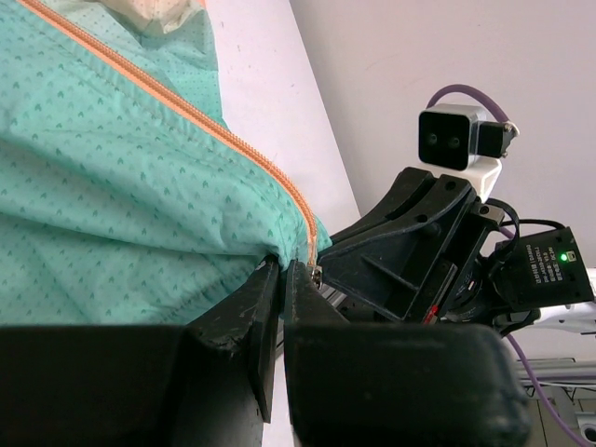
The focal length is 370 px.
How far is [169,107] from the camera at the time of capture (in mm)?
141

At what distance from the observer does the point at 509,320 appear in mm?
325

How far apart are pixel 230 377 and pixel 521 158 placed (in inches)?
29.40

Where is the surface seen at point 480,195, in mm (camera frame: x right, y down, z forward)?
(122, -21, 244)

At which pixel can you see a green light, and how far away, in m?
(562,258), 0.255 m

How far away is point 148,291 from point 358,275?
0.113 meters

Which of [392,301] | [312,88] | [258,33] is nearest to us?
[392,301]

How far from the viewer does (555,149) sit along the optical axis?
62.8 cm

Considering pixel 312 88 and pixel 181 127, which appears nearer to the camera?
pixel 181 127

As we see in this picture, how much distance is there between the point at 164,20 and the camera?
1.070 feet

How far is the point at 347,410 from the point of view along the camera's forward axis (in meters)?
0.030

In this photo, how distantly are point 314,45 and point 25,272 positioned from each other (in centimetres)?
78.7

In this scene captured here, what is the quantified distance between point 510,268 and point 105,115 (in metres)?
0.280

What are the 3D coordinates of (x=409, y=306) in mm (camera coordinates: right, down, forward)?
(67, 48, 221)

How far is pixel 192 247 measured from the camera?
5.39 inches

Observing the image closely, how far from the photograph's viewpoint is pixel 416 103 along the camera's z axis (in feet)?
2.381

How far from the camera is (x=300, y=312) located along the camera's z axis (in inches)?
3.52

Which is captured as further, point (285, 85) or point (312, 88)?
point (312, 88)
